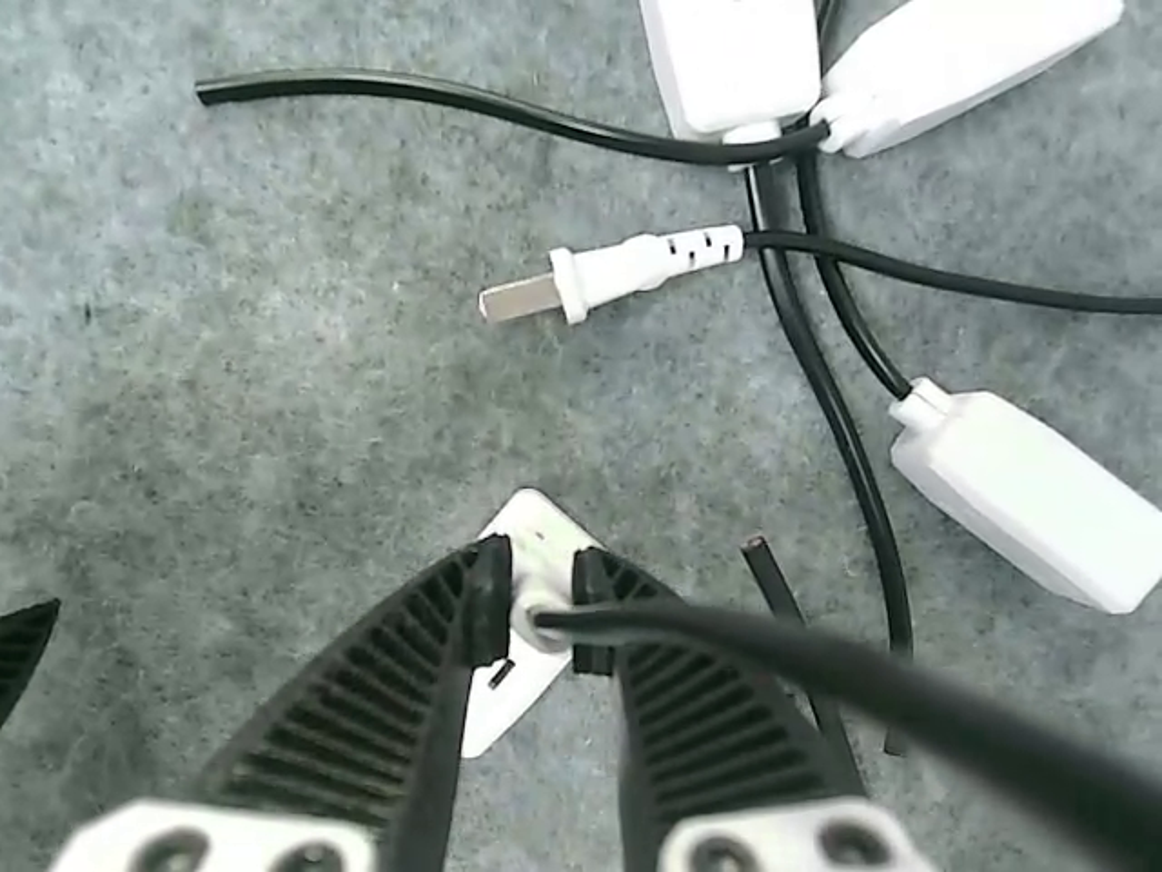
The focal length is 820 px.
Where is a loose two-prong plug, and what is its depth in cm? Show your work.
Pixel: (618, 273)
Edge pixels: (479, 300), (741, 257)
Apparent size = √((741 − 479)² + (300 − 257)²) = 266 px
Physical size ≈ 5.9 cm
Depth = focal length × physical size ÷ apparent size = 820 × 5.9 ÷ 266 = 18.2 cm
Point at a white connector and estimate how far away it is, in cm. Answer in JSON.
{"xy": [536, 520], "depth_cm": 18.7}
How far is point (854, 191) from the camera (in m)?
0.187
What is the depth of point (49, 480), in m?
0.184
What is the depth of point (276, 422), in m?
0.191
